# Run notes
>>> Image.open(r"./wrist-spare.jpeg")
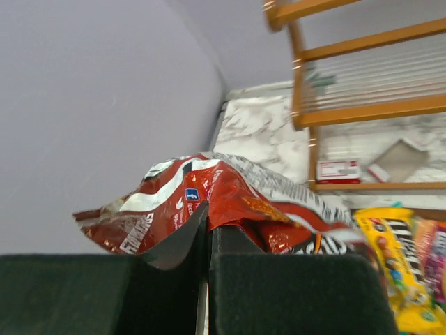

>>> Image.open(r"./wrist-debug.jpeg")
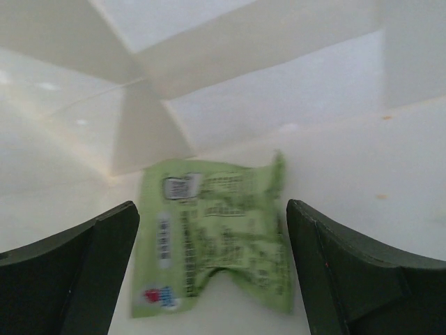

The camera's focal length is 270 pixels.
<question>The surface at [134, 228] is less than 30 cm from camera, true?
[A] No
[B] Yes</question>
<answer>B</answer>
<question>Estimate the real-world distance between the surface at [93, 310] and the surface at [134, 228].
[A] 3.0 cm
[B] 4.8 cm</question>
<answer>B</answer>
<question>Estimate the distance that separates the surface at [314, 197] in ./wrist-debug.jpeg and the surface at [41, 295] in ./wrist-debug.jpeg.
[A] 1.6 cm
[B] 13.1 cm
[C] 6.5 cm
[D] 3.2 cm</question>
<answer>B</answer>
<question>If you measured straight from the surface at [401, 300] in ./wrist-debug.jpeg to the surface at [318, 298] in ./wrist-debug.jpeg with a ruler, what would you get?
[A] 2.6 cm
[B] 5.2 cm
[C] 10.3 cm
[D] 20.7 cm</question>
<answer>B</answer>
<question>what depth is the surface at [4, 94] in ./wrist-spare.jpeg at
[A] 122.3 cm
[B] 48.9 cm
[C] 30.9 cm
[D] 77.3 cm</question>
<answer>C</answer>
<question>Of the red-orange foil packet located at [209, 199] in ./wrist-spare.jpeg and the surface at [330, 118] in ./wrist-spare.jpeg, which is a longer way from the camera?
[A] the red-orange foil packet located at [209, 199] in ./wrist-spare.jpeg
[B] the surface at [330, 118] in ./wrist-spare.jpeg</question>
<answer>B</answer>
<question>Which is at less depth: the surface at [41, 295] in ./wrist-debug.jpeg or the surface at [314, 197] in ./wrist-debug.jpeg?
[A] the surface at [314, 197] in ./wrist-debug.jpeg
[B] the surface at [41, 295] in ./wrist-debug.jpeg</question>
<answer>B</answer>
